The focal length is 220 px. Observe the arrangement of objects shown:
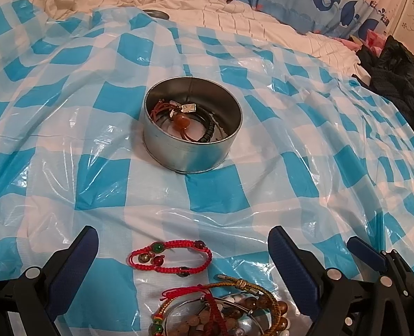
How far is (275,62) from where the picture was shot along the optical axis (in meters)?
0.452

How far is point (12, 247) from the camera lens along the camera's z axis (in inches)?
3.89

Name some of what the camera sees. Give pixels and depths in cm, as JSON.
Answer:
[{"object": "plastic sheet", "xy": [99, 136], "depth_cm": 19.4}]

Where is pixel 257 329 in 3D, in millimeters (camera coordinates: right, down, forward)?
(38, 108, 112)

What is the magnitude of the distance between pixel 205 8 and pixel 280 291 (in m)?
0.853

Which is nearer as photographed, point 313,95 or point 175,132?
point 175,132

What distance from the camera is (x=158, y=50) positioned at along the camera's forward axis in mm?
294

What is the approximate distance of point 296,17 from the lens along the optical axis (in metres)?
0.780

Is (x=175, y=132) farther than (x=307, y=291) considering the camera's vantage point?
Yes

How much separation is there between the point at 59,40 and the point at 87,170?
37.0 centimetres

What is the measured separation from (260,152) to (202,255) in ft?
0.452

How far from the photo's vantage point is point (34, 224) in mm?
127

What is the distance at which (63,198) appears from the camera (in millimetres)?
156

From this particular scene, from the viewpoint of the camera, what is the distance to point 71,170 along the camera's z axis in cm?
17.0

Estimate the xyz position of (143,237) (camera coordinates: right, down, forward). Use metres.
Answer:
(-0.048, 0.054, 0.156)

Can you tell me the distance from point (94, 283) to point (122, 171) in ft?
0.348

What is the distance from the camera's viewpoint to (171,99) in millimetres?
235

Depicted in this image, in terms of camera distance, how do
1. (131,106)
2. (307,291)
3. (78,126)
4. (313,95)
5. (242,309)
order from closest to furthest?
(307,291) → (242,309) → (78,126) → (131,106) → (313,95)
